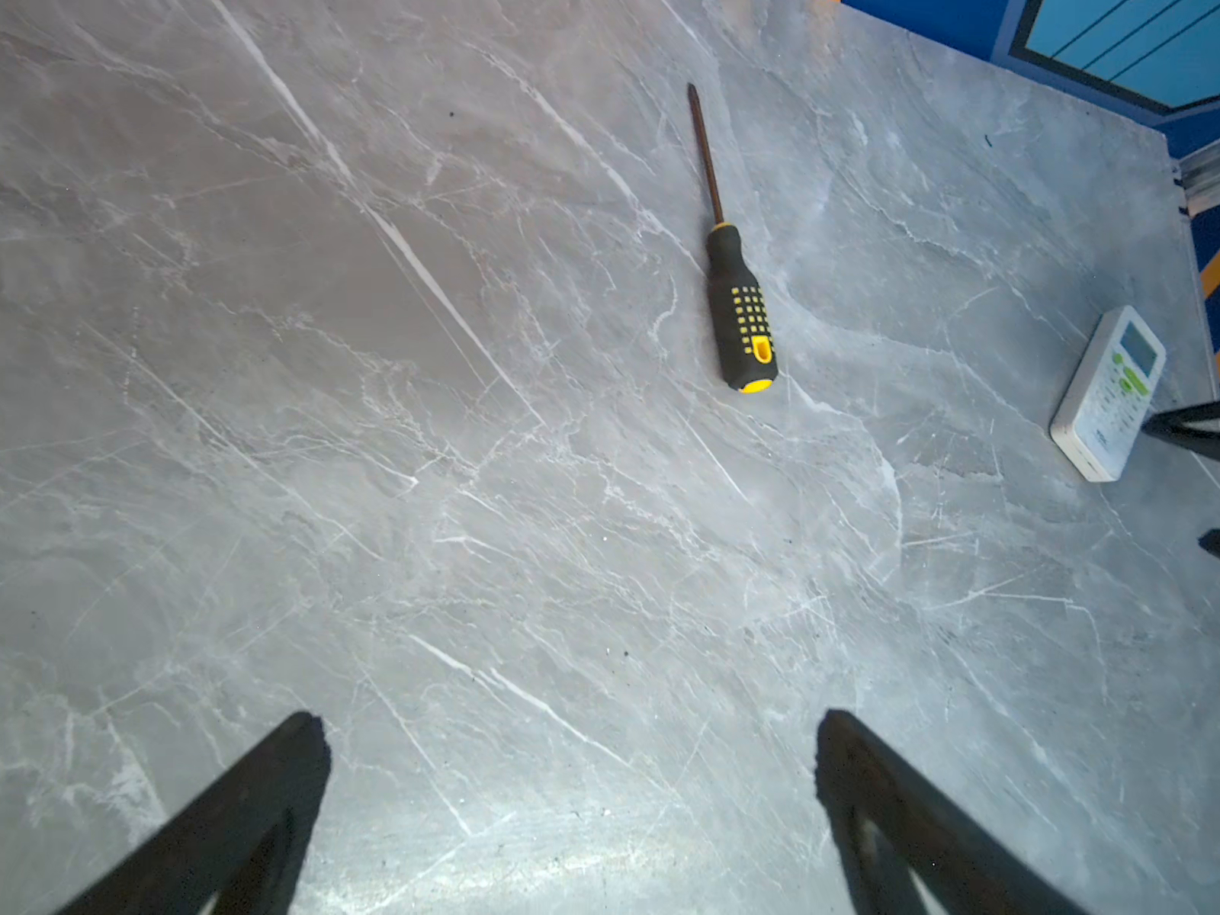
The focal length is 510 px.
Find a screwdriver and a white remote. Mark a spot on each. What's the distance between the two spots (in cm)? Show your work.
Screwdriver: at (736, 296), depth ≈ 28.8 cm
White remote: at (1112, 389), depth ≈ 38.6 cm
Difference in the image plane ≈ 31.7 cm
Depth difference = 38.6 - 28.8 = 9.8 cm
Distance = √(difference in the image plane² + depth difference²) = √(31.7² + 9.8²) = 33.2 cm
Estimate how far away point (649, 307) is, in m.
0.30
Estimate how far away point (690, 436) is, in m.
0.29
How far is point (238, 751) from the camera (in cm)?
21.1
